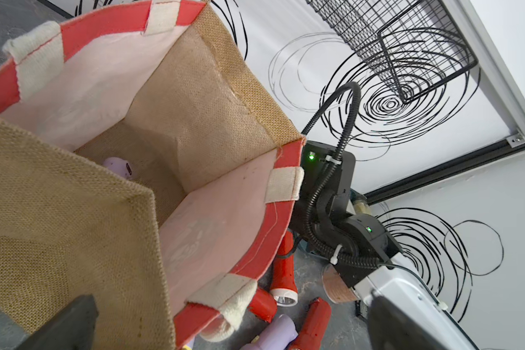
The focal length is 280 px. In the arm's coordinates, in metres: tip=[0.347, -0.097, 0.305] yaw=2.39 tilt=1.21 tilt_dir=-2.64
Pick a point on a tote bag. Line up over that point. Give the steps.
Tote bag: pixel (40, 205)
Where the gripper would land: (44, 342)
Gap right in the image ~ -0.056 m
Gap up in the image ~ 0.064 m
Image right, in the arm's axes = (cos(yaw), sin(yaw)) = (cos(2.39), sin(2.39)) = (-0.731, 0.683)
Image up, in the arm's axes = (-sin(yaw), cos(yaw)) = (-0.683, -0.731)
Move = gap right * image right + gap up * image up = -0.056 * (-0.731, 0.683) + 0.064 * (-0.683, -0.731) = (-0.003, -0.085) m
Goal = tip + move = (0.347, -0.097) + (-0.003, -0.085) = (0.344, -0.182) m
Length of the move = sqrt((-0.003)**2 + (-0.085)**2) = 0.085 m
Lined up already (within 0.02 m)? 0.085 >= 0.02, so no
